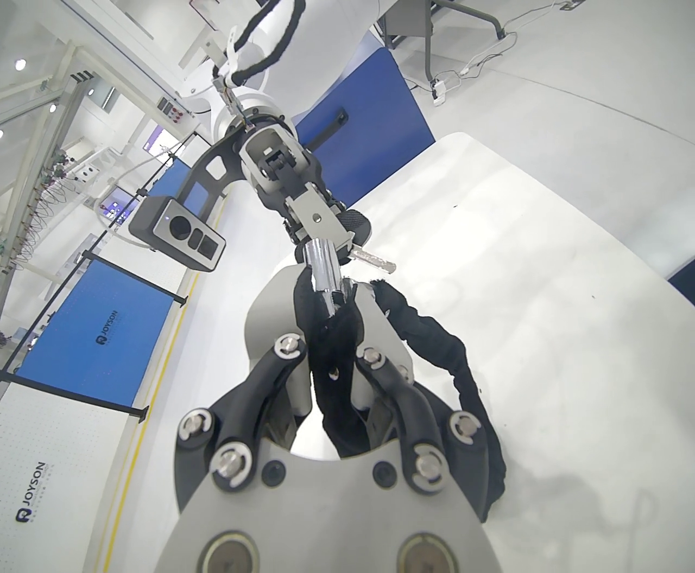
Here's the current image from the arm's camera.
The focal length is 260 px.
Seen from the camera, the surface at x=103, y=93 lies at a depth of 4112 millimeters.
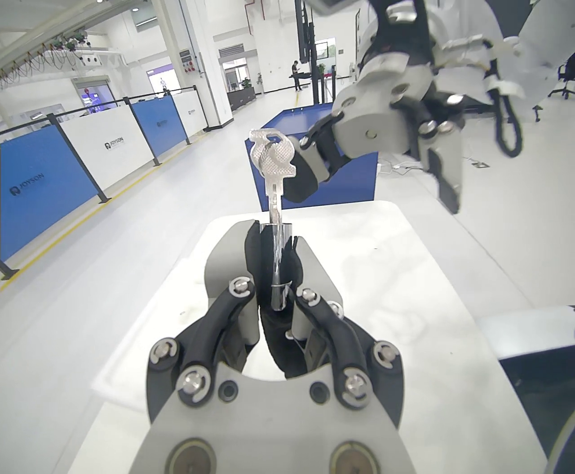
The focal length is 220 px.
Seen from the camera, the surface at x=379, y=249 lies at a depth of 496 millimeters.
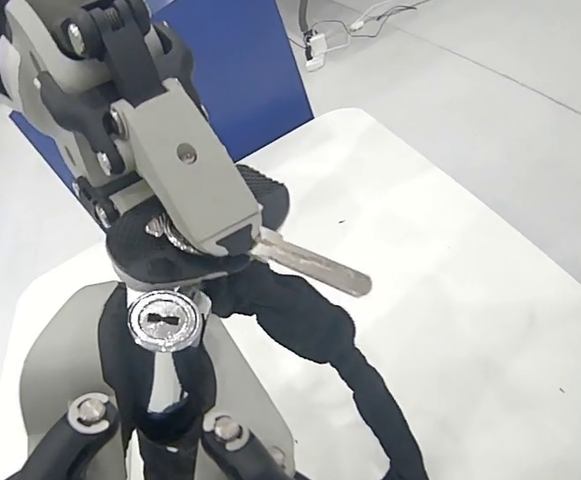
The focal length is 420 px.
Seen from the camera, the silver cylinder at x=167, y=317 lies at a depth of 105 millimeters.
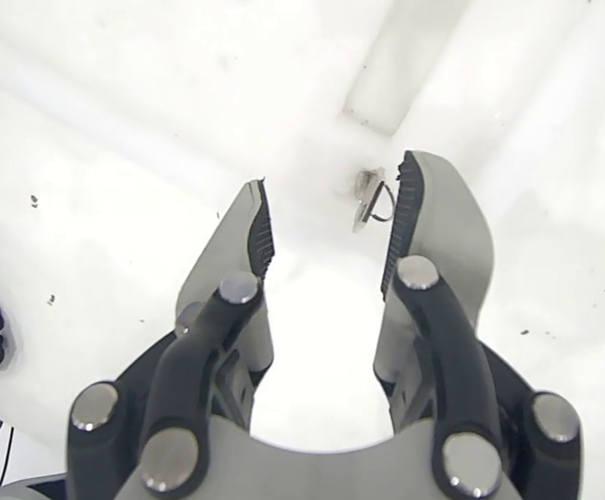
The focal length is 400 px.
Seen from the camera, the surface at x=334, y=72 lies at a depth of 135 millimeters.
